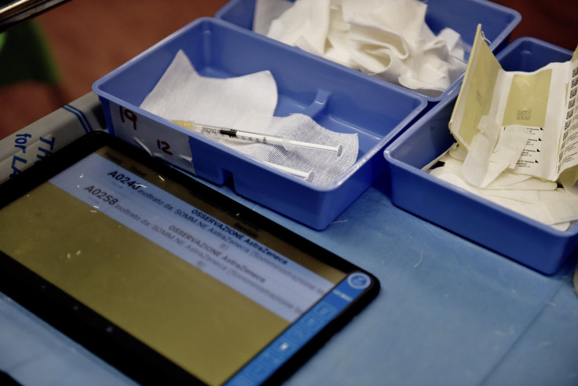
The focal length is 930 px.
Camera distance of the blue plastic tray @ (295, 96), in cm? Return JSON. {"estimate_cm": 76.3}
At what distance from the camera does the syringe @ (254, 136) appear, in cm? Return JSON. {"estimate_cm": 69.7}
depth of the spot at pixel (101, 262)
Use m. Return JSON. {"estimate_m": 0.620}
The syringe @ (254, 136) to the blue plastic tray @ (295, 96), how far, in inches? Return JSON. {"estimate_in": 3.2}
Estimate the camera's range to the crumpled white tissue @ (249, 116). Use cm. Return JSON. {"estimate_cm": 73.3}
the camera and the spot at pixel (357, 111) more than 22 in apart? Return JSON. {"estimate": true}
